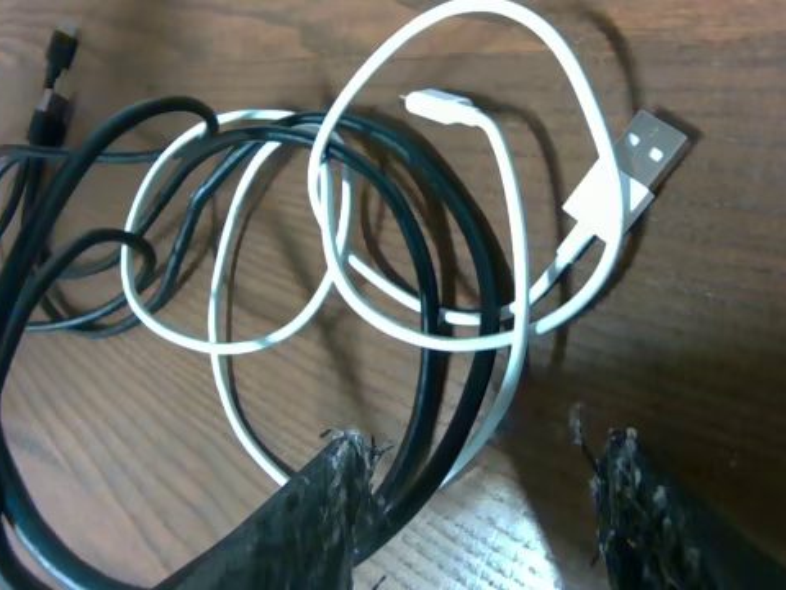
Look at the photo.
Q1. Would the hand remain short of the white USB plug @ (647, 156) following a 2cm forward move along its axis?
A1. yes

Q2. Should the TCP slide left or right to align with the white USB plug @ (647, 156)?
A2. right

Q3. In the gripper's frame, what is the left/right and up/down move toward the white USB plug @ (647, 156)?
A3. right by 3.6cm, up by 5.1cm

